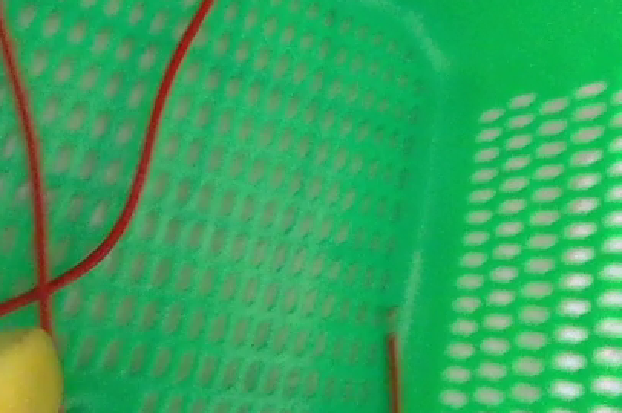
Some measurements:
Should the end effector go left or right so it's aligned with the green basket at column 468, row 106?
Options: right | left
right
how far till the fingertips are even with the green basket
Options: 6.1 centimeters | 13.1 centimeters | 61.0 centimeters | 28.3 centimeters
13.1 centimeters
